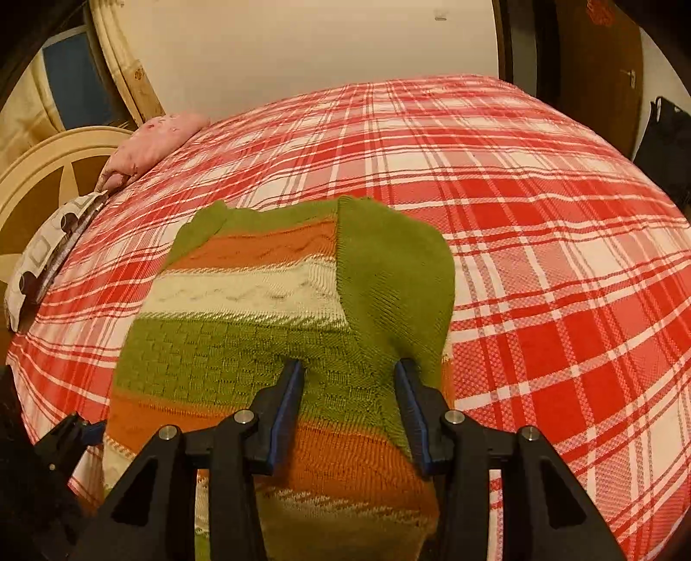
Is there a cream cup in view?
No.
Tell me the distance between the camera and the pink pillow. Answer in millimeters. Reply in plain English.
The distance between the lens and the pink pillow is 745 millimeters.
I'm trying to figure out if pixel (258, 408) or pixel (432, 360) is closer to the camera. Which? Reply in plain English.
When pixel (258, 408) and pixel (432, 360) are compared by distance to the camera, the closer is pixel (258, 408).
